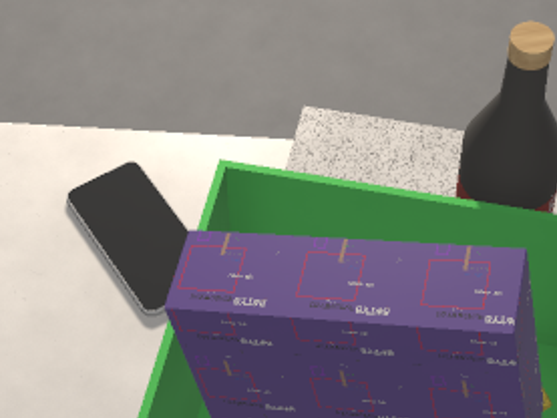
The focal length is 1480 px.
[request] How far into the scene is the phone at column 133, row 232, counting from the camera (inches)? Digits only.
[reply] 50.9
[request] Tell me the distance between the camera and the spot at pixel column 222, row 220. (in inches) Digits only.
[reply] 45.2
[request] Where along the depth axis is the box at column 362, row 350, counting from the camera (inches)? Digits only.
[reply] 36.1
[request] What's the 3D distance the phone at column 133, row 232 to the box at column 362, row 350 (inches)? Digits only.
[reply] 16.6
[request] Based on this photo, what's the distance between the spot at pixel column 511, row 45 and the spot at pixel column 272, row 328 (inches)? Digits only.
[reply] 10.5
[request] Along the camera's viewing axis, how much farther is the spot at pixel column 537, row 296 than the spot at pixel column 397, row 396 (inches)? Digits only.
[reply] 8.7
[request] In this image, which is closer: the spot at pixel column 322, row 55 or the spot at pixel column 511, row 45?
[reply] spot at pixel column 511, row 45
